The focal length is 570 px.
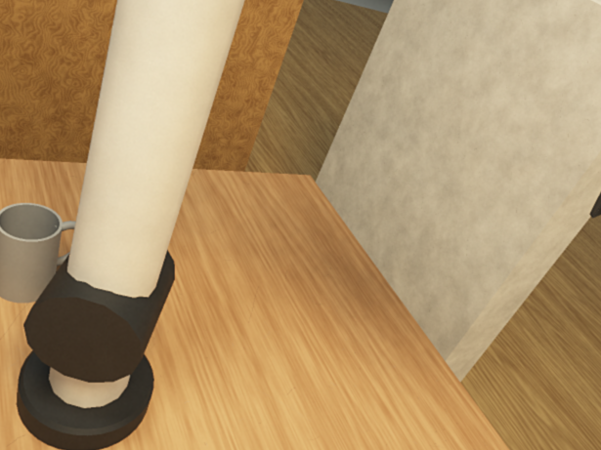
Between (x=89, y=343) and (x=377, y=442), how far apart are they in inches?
14.34

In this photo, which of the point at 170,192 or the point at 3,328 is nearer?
the point at 170,192

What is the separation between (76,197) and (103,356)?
0.41 m

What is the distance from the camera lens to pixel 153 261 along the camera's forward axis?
0.45 m

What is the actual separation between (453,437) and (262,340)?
26.6 centimetres

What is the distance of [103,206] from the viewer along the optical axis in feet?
1.34

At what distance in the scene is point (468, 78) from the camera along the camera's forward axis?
130.2 cm

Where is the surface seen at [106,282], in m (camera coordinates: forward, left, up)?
(0.445, 0.151, -0.045)

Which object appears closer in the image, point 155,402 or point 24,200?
point 155,402

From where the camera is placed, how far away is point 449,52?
53.25 inches

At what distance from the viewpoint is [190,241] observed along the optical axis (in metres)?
0.83

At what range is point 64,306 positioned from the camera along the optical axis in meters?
0.44

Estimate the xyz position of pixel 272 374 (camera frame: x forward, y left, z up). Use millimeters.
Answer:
(689, 34, -180)

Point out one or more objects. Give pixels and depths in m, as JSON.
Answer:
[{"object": "mug", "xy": [25, 258], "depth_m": 0.607}]

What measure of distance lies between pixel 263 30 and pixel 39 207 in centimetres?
67.9

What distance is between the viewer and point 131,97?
359 mm

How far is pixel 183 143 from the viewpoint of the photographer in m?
0.39

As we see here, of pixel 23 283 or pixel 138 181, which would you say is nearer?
pixel 138 181
